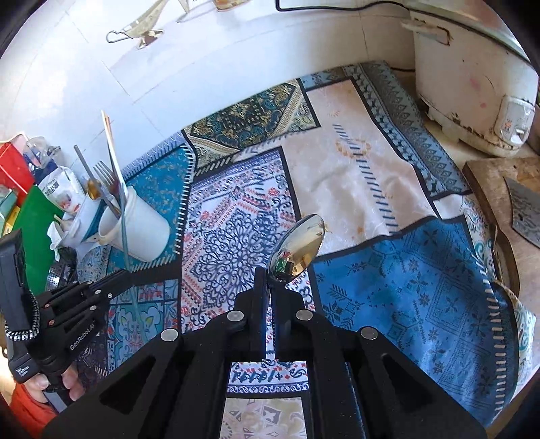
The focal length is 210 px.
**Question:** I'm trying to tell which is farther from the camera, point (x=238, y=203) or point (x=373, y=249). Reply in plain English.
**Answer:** Farther: point (x=238, y=203)

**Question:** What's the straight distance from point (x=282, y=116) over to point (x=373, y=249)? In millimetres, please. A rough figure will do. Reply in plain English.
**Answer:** That's roughly 280 mm.

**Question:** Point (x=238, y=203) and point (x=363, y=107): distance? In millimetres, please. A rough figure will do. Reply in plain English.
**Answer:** They're about 268 mm apart.

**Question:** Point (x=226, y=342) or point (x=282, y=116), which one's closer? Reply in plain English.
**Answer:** Point (x=226, y=342) is the nearer one.

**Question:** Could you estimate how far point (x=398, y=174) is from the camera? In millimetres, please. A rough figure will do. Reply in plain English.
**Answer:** 219 mm.

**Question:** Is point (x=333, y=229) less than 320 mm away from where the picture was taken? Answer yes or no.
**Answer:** Yes

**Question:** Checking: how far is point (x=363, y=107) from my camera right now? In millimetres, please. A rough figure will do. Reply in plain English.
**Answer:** Its depth is about 288 mm.

